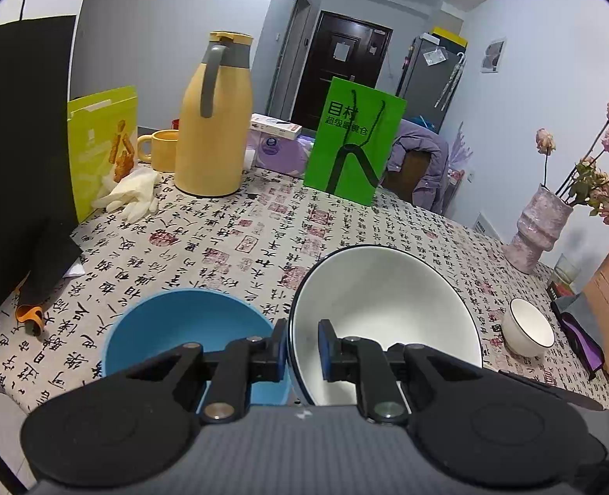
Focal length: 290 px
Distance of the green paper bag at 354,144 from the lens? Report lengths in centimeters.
Roughly 64.1 cm

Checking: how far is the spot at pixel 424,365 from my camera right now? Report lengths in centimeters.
Roughly 8.0 cm

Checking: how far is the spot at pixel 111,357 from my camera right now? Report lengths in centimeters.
Roughly 18.1 cm

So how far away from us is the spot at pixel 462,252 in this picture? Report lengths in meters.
Roughly 0.654 m

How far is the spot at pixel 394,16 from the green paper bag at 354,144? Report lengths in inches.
Roughly 186.5 in

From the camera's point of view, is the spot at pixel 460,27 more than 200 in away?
No

